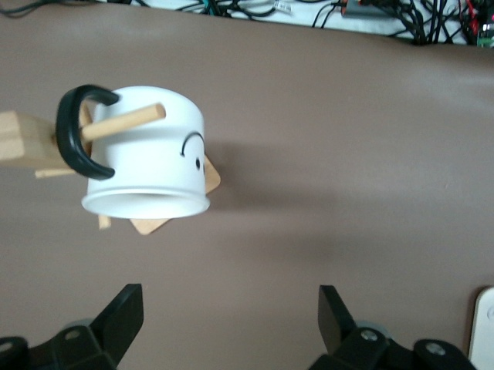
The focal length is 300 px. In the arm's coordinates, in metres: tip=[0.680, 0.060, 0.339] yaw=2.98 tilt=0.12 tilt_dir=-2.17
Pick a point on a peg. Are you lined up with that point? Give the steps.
Peg: pixel (127, 120)
Going straight down, the gripper lands at: (233, 229)
Gap right in the picture ≈ -0.058 m
Gap up in the picture ≈ 0.103 m
Picture right, in the arm's axes = (cos(yaw), sin(yaw)) = (cos(2.98), sin(2.98)) = (-0.987, 0.161)
Picture up, in the arm's axes = (-sin(yaw), cos(yaw)) = (-0.161, -0.987)
Move = gap right * picture right + gap up * picture up = -0.058 * (-0.987, 0.161) + 0.103 * (-0.161, -0.987) = (0.041, -0.111) m
New position = tip + move = (0.680, 0.060) + (0.041, -0.111) = (0.721, -0.051) m
Length of the move = sqrt(0.041^2 + (-0.111)^2) = 0.118 m
Lined up (within 0.02 m)? 0.118 >= 0.02, so no
